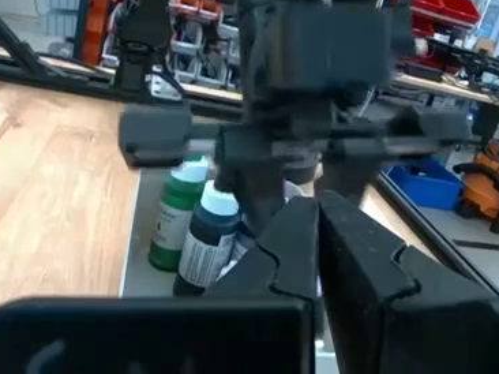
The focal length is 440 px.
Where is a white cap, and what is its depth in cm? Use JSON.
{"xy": [220, 204], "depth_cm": 30.7}
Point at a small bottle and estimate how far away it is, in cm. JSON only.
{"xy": [207, 249], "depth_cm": 31.3}
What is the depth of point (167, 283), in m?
0.346
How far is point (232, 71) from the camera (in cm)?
220.8
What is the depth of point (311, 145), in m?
0.237
